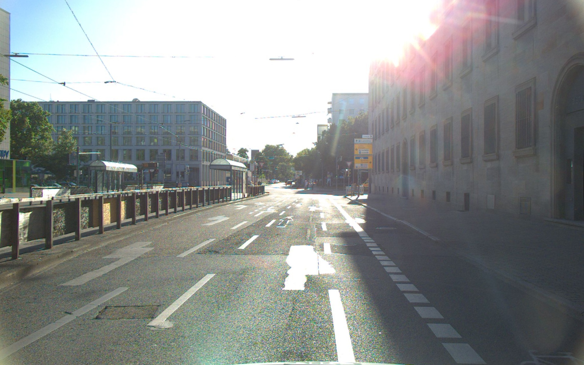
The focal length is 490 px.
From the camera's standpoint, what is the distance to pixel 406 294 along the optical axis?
6.85 meters

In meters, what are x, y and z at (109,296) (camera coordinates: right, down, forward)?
(-2.48, 1.48, 6.51)

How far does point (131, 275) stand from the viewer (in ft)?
26.6

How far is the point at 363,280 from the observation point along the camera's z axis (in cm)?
783

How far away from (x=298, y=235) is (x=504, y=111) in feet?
33.3

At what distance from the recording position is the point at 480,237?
43.6 ft

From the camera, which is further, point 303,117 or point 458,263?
point 303,117

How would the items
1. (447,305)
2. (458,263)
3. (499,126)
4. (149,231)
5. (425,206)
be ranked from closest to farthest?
1. (447,305)
2. (458,263)
3. (149,231)
4. (499,126)
5. (425,206)

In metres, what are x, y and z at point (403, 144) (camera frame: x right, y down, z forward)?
(8.95, -2.81, 41.19)

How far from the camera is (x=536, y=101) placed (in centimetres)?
1628

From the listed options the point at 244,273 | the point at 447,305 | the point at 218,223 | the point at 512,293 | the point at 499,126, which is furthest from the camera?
the point at 499,126

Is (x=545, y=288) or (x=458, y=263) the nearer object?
(x=545, y=288)

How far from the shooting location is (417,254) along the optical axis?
1077 centimetres

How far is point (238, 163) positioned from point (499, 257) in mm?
32949

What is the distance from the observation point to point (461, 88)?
24681 millimetres

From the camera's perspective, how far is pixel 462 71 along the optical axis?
24.5 meters

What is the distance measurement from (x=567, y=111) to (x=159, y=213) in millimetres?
14352

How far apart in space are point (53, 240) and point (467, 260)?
8.58 m

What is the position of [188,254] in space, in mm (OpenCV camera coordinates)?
(-2315, 1519, 10507)

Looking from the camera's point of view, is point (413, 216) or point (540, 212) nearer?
point (540, 212)

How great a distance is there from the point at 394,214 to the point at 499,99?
23.3 ft

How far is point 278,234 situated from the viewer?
1462 centimetres

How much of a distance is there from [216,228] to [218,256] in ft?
20.6
